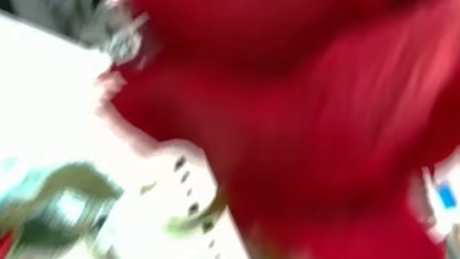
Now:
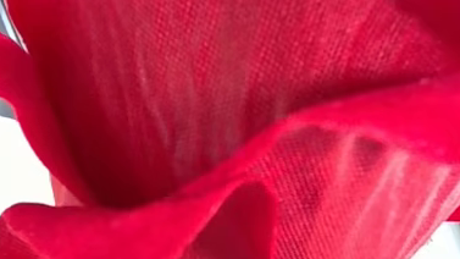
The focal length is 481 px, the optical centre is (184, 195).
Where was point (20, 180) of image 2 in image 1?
[5, 77]
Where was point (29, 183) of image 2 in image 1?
[14, 82]
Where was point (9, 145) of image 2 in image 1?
out of view
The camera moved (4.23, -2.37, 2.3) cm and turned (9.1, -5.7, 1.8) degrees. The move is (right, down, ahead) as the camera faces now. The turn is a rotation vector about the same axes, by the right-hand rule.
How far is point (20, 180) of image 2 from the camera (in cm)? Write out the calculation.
Same point in image 1: (5, 77)
Lens distortion: small
Corrected for the turn = (5, 77) rotated by (-9.1, 5.7, -1.8) degrees = (59, 163)
Disparity in x = 59 - 20 = 39 px
Pixels from centre = 59 - 184 = -125 px
Depth = (focal length * move right - pixels from centre * move ahead) / disparity = (481 * 4.23 - (-125) * 2.3) / 39 = (2034.63 - (-287.5)) / 39 = 2322.13 / 39 = 59.5 cm
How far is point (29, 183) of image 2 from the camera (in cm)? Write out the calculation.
Same point in image 1: (14, 82)
Lens distortion: small
Corrected for the turn = (14, 82) rotated by (-9.1, 5.7, -1.8) degrees = (67, 167)
Disparity in x = 67 - 29 = 38 px
Pixels from centre = 67 - 184 = -117 px
Depth = (focal length * move right - pixels from centre * move ahead) / disparity = (481 * 4.23 - (-117) * 2.3) / 38 = (2034.63 - (-269.1)) / 38 = 2303.73 / 38 = 60.6 cm
